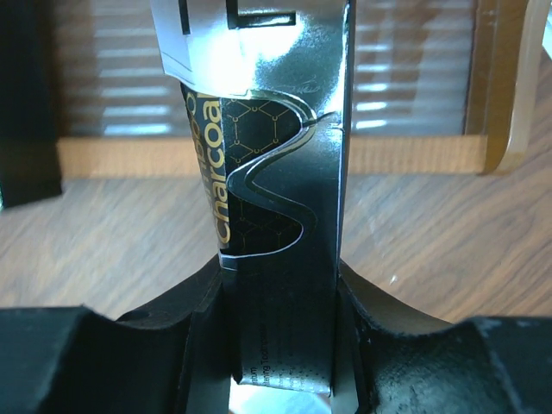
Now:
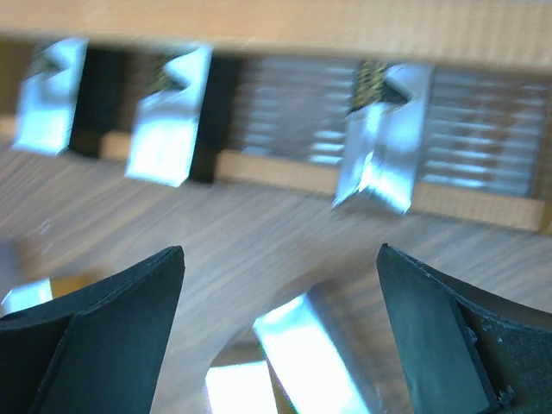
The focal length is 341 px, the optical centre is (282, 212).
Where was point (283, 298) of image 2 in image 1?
hidden
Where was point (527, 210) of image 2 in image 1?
[470, 150]
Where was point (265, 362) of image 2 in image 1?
hidden
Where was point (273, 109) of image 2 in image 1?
[123, 60]
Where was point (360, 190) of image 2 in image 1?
hidden
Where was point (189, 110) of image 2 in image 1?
out of view
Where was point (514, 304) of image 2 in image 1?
on the gripper
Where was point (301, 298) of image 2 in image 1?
hidden
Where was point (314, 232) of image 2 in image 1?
hidden
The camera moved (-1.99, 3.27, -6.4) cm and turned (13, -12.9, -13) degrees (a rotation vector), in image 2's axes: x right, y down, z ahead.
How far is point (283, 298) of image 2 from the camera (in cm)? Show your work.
Match in image 1: hidden, so can't triangulate
Estimated depth ≈ 27.8 cm
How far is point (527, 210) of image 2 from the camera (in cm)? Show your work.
Match in image 1: (470, 150)
Lens distortion: small
With the camera's turn undone = (470, 150) rotated by (-13, 12.9, 13) degrees = (588, 285)
Parallax in y = 285 − 210 = 75 px
Pixels from centre = 285 − 212 = 73 px
Depth = (focal length × move down − pixels from centre × move ahead) ÷ parallax = (341 × 3.27 − 73 × (-6.4)) ÷ 75 = (1115.07 − (-467.2)) ÷ 75 = 1582.27 ÷ 75 = 21.1 cm
